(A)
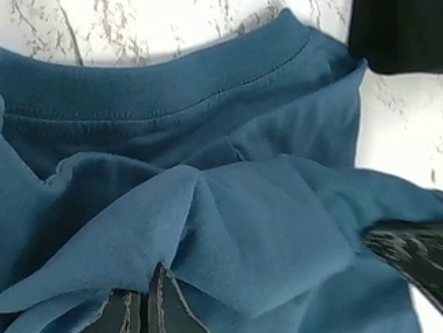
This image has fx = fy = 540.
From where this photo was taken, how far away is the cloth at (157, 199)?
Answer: 15.6cm
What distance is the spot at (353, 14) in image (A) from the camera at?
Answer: 28.9cm
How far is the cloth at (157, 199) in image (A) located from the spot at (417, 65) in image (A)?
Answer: 18.4cm
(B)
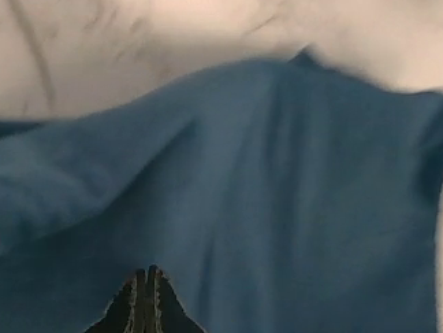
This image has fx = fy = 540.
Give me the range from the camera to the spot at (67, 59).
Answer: 16.7cm
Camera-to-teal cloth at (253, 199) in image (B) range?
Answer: 20.9cm
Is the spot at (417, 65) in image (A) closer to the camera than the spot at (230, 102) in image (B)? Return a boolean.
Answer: False
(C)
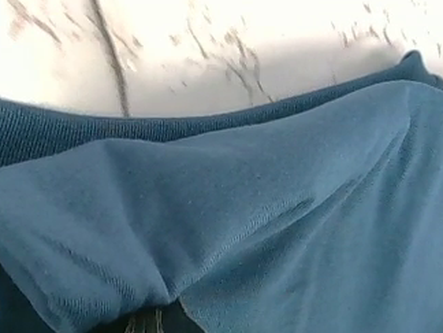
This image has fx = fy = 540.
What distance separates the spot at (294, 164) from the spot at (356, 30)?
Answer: 5.7cm
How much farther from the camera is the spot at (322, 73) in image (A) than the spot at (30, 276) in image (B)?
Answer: 10.7cm
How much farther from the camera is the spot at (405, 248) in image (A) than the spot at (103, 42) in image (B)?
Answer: 7.0cm
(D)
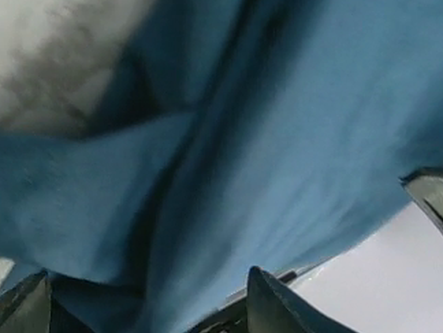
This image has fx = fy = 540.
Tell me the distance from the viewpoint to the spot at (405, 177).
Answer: 26.1cm
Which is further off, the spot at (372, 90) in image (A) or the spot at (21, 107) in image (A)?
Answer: The spot at (372, 90) in image (A)
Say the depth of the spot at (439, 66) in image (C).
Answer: 21.4cm
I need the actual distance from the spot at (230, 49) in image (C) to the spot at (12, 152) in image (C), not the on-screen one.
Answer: 6.7cm
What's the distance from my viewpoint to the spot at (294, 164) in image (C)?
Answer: 15.2cm
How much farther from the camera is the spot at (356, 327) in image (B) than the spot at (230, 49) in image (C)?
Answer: 8.3cm
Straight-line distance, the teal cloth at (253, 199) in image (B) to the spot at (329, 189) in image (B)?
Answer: 3.8cm
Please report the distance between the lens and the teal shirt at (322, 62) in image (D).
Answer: 12.5cm
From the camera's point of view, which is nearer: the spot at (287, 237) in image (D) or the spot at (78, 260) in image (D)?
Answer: The spot at (78, 260) in image (D)
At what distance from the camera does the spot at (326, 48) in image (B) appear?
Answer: 23.2cm
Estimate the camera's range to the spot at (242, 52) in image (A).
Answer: 24.0cm
